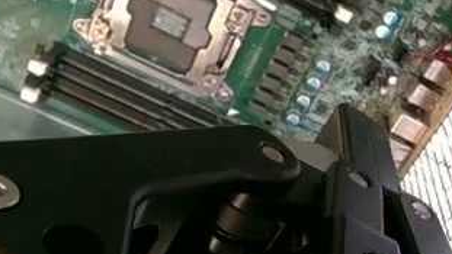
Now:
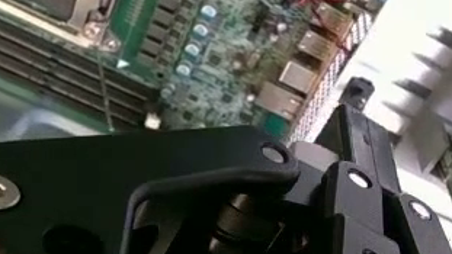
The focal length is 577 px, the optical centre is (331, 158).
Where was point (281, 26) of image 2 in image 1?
[392, 80]
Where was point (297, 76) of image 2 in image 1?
[408, 127]
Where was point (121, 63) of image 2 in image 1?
[231, 111]
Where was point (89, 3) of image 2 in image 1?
[209, 58]
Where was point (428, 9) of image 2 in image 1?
out of view
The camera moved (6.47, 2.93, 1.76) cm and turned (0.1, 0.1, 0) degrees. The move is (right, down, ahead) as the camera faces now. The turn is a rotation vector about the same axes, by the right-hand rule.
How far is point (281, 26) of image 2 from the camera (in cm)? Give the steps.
In image 1: (392, 80)
Lens distortion: small
Corrected for the turn = (392, 80) rotated by (-0.1, -0.1, 0) degrees = (391, 81)
Shift in x = 391 - 281 = 110 px
Pixels from centre = 391 - 331 = 60 px
Depth = (focal length * move right - pixels from centre * move ahead) / shift = (577 * 6.47 - 60 * 1.76) / 110 = (3733.19 - 105.6) / 110 = 3627.59 / 110 = 33.0 cm
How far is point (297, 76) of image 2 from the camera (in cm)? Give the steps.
In image 1: (408, 127)
Lens distortion: small
Corrected for the turn = (408, 127) rotated by (-0.1, -0.1, 0) degrees = (407, 128)
Shift in x = 407 - 297 = 110 px
Pixels from centre = 407 - 331 = 76 px
Depth = (focal length * move right - pixels from centre * move ahead) / shift = (577 * 6.47 - 76 * 1.76) / 110 = (3733.19 - 133.76) / 110 = 3599.43 / 110 = 32.7 cm
